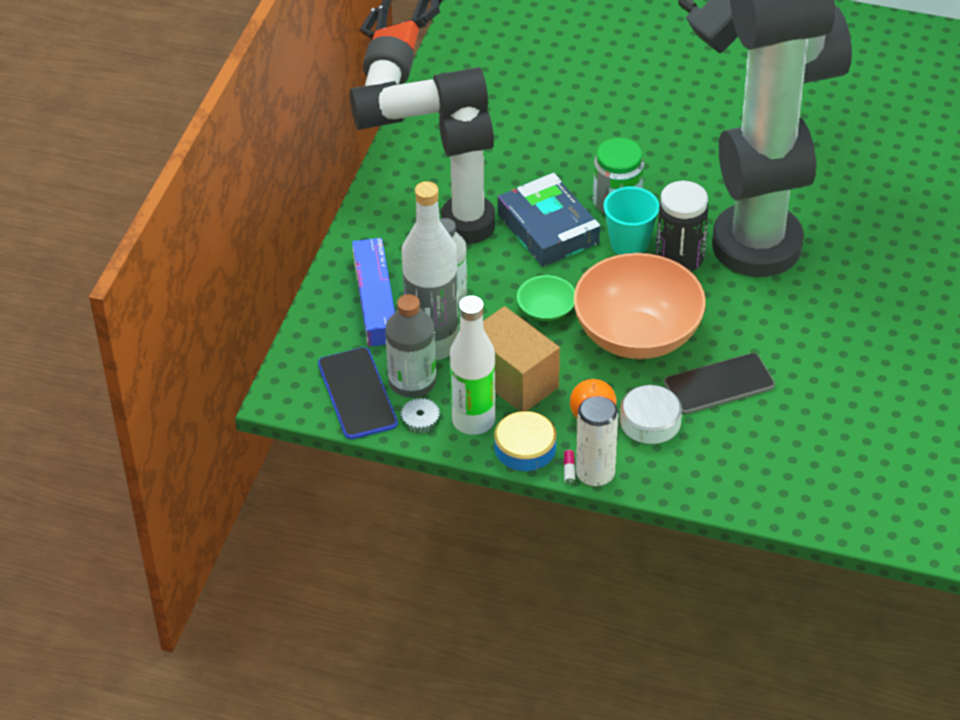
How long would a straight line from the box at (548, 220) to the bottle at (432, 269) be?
1.1 feet
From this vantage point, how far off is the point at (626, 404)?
10.1 feet
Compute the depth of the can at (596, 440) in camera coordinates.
9.7 feet
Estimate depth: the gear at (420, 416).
10.1 feet
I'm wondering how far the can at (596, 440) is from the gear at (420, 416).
0.9 feet
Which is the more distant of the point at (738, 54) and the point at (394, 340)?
the point at (738, 54)
